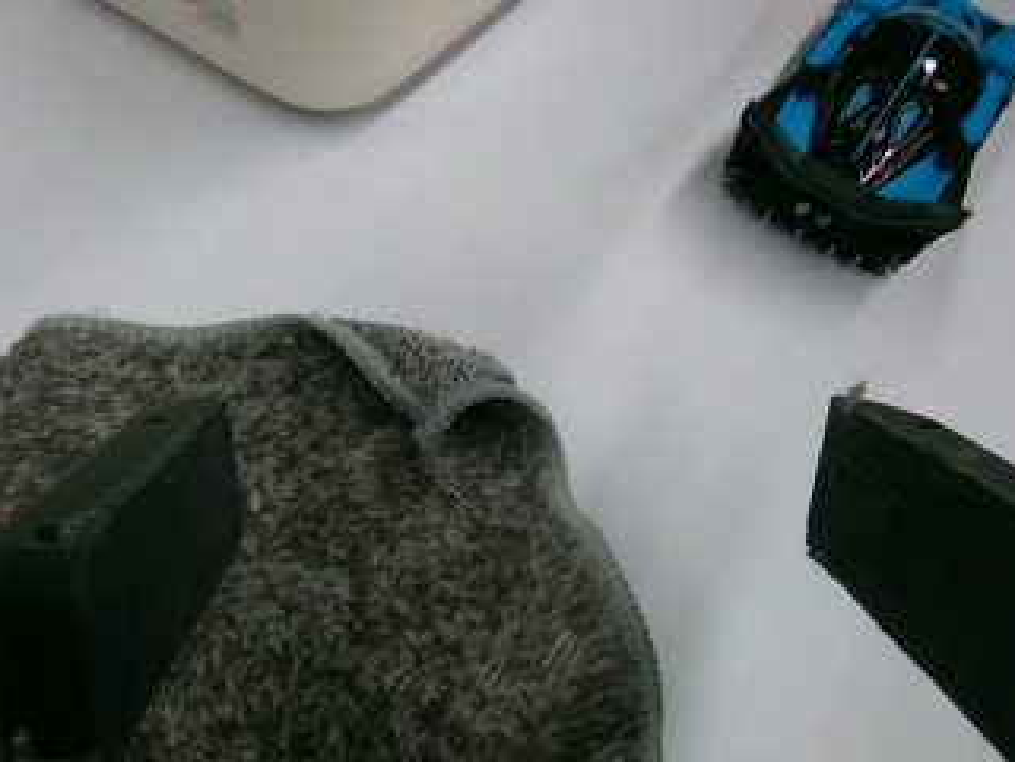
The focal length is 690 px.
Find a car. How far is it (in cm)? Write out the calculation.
Position in the image: (867, 128)
Edge pixels: (780, 76), (972, 161)
Size in the image = √((972 − 780)² + (161 − 76)²) = 210 px
Physical size ≈ 6.2 cm
Distance from the camera = focal length × physical size / size in the image = 690 × 6.2 / 210 = 20.4 cm
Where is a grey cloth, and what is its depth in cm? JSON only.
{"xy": [423, 627], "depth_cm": 12.5}
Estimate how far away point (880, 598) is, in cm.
8.4
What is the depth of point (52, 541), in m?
0.062
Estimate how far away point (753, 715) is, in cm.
15.7
